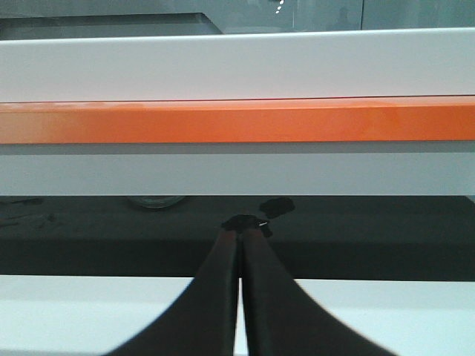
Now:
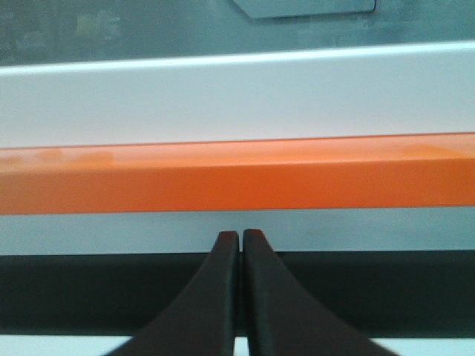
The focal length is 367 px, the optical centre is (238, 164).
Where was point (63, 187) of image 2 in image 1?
[105, 121]
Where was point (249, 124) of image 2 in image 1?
[242, 86]
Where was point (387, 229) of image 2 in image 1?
[345, 172]
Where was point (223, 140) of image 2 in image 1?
[223, 98]
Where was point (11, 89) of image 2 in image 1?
[72, 53]
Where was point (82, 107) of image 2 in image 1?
[121, 69]
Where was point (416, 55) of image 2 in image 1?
[358, 35]
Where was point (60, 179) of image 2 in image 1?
[104, 114]
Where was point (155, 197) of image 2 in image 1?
[172, 131]
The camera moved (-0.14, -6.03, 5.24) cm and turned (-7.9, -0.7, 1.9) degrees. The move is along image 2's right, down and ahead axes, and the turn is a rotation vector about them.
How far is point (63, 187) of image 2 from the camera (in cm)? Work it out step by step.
Same point in image 1: (105, 121)
Lens distortion: small
With the camera's turn undone = (105, 121) rotated by (7.9, 0.7, -1.9) degrees = (105, 73)
Parallax in y = 73 - 187 = -114 px
Pixels from centre = 73 - 164 = -91 px
Depth = (focal length * move down - pixels from centre * move ahead) / parallax = (367 * (-6.03) - (-91) * 5.24) / (-114) = (-2213.01 - (-476.84)) / (-114) = -1736.17 / (-114) = 15.2 cm
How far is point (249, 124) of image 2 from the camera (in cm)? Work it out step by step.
Same point in image 1: (242, 86)
Lens distortion: small
With the camera's turn undone = (242, 86) rotated by (7.9, 0.7, -1.9) degrees = (243, 31)
Parallax in y = 31 - 124 = -93 px
Pixels from centre = 31 - 164 = -133 px
Depth = (focal length * move down - pixels from centre * move ahead) / parallax = (367 * (-6.03) - (-133) * 5.24) / (-93) = (-2213.01 - (-696.92)) / (-93) = -1516.09 / (-93) = 16.3 cm
